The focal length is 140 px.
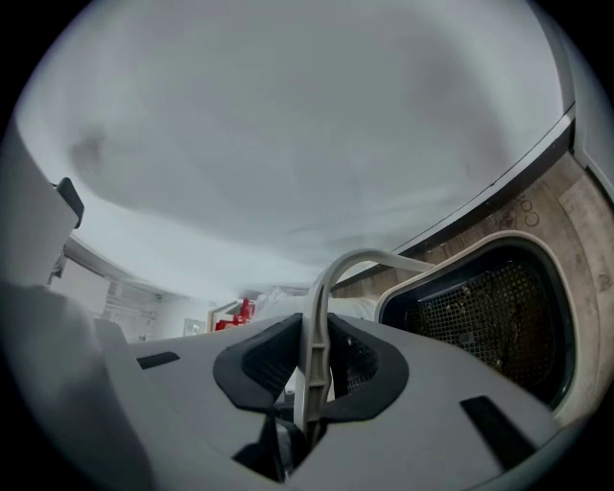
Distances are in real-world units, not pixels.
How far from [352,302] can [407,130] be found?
1.471 ft

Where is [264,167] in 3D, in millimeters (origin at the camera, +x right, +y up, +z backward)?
(-57, 95, -164)

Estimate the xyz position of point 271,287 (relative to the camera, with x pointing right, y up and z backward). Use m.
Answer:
(-0.215, -0.240, -0.767)

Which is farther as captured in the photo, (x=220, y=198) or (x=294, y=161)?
(x=220, y=198)

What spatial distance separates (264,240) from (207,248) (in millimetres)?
192

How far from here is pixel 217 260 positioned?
43.9 centimetres

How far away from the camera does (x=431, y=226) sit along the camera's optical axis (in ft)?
0.898

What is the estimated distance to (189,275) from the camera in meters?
0.635

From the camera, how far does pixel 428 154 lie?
133mm

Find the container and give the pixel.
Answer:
(480,316)

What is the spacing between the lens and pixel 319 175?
0.178 m

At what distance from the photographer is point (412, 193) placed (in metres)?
0.194

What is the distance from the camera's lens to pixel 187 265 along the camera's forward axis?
0.491 m

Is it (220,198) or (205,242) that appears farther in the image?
(205,242)

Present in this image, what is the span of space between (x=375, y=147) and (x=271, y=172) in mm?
129

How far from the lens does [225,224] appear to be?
0.271 metres

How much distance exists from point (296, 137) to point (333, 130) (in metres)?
0.038

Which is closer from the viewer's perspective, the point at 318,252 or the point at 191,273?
the point at 318,252

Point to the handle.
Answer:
(317, 316)
